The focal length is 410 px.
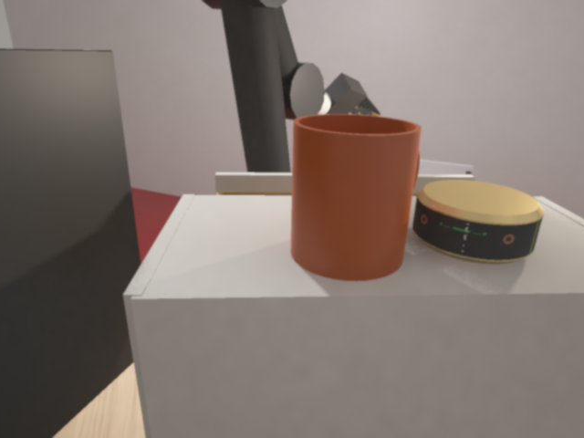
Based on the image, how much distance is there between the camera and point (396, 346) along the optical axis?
0.810ft

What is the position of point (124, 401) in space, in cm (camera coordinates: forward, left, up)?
(62.3, 25.0, -27.2)

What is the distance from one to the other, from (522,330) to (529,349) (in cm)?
1.6

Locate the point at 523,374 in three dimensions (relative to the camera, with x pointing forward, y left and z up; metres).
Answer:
(0.261, -0.149, -0.100)

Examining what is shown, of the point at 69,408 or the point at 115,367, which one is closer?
the point at 69,408

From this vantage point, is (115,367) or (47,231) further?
(115,367)

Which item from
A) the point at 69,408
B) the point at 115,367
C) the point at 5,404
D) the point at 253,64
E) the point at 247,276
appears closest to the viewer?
the point at 247,276

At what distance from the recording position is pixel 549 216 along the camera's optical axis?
0.353 metres

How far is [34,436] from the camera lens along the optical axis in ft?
1.328

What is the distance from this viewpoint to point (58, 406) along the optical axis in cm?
42.7

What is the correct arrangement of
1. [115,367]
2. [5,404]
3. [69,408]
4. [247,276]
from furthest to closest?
[115,367], [69,408], [5,404], [247,276]

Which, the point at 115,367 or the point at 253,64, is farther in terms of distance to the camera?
the point at 253,64

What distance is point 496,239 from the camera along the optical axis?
25.9 centimetres

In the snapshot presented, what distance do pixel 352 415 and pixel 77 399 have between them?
1.090ft

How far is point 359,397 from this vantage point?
0.856 ft

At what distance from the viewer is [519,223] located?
0.256 metres

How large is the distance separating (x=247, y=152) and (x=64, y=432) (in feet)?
1.567

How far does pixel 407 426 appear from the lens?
27.3cm

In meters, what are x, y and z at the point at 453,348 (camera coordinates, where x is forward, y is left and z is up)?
(0.250, -0.099, -0.079)

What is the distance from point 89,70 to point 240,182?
189mm

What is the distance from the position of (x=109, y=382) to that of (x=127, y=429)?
132mm

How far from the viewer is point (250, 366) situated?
0.810 feet

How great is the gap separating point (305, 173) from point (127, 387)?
56.6 centimetres
